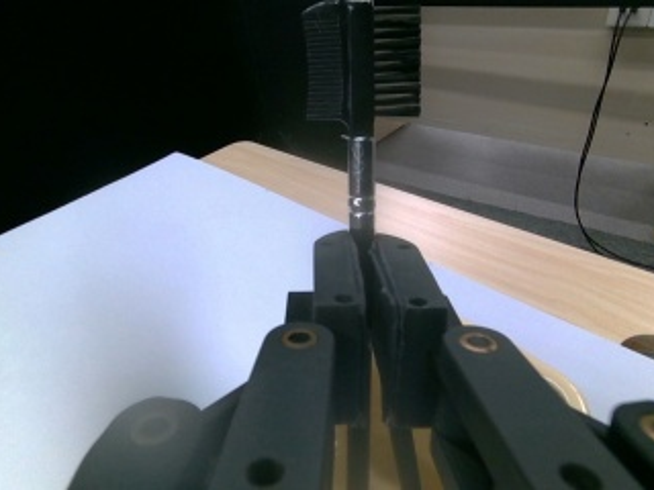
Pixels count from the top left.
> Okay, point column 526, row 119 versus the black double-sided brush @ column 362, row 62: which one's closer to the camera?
the black double-sided brush @ column 362, row 62
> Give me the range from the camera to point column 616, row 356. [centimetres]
approx. 25.2 centimetres
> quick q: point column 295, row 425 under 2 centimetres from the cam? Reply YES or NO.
NO
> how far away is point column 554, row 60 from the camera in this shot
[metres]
approx. 1.172 metres
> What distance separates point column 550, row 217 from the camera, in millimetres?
approx. 1442 millimetres
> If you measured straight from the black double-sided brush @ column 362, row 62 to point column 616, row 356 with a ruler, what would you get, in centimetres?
approx. 25.0 centimetres
